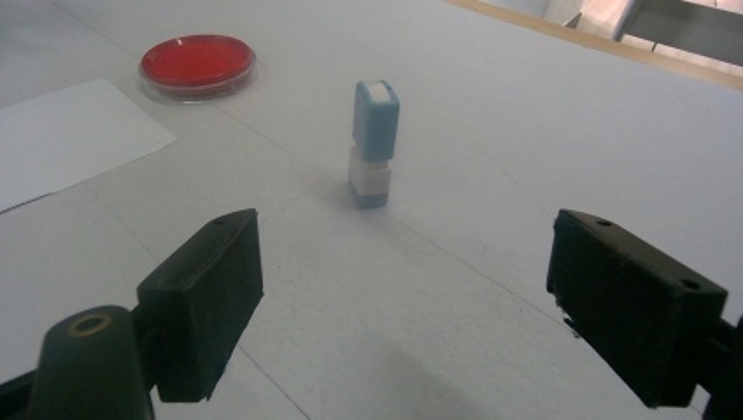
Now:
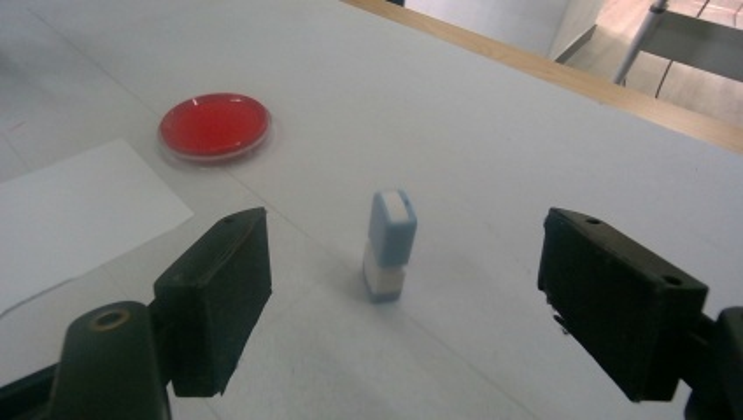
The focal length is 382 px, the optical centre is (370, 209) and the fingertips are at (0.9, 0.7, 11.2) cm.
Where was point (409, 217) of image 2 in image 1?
[391, 100]
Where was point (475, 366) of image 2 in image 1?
[464, 260]
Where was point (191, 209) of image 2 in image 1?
[175, 134]
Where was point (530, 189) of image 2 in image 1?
[517, 117]
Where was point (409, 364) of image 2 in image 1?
[396, 260]
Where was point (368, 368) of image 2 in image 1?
[355, 263]
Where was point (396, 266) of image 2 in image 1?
[382, 162]
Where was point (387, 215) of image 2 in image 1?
[369, 96]
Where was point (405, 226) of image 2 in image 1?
[388, 108]
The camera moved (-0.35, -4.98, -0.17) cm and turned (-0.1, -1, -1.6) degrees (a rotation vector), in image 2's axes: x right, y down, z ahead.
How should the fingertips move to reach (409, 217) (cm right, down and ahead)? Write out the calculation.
In image 1: (391, 100)
Lens distortion: small
Without the rotation = (391, 100) rotated by (0.1, 1, 1.6) degrees = (401, 100)
Disparity in y = 100 - 217 = -117 px
Pixels from centre = 100 - 209 = -109 px
Depth = (focal length * move down - pixels from centre * move ahead) / disparity = (382 * (-4.98) - (-109) * (-0.17)) / (-117) = (-1902.36 - 18.53) / (-117) = -1920.89 / (-117) = 16.4 cm
Right of the camera = (x - centre x) * depth / focal length = (409 - 370) * 16.4 / 382 = 1.7 cm
Down from the camera = (y - centre y) * depth / focal length = (217 - 209) * 16.4 / 382 = 0.3 cm
From the fingertips = (right, down, depth) - fingertips = (1.7, 0.3, 16.4) - (0.9, 0.7, 11.2) = (0.8, -0.4, 5.2) cm
Is that point where the fingertips would close? no
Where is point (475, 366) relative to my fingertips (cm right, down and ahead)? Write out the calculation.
In image 1: (464, 260)
Lens distortion: small
Without the rotation = (464, 260) rotated by (0.1, 1, 1.6) degrees = (470, 262)
Disparity in y = 262 - 366 = -104 px
Pixels from centre = 262 - 209 = 53 px
Depth = (focal length * move down - pixels from centre * move ahead) / disparity = (382 * (-4.98) - 53 * (-0.17)) / (-104) = (-1902.36 - (-9.01)) / (-104) = -1893.35 / (-104) = 18.2 cm
Right of the camera = (x - centre x) * depth / focal length = (475 - 370) * 18.2 / 382 = 5.0 cm
Down from the camera = (y - centre y) * depth / focal length = (366 - 209) * 18.2 / 382 = 7.5 cm
From the fingertips = (right, down, depth) - fingertips = (5.0, 7.5, 18.2) - (0.9, 0.7, 11.2) = (4.1, 6.8, 7.0) cm
Is that point where the fingertips would close? no
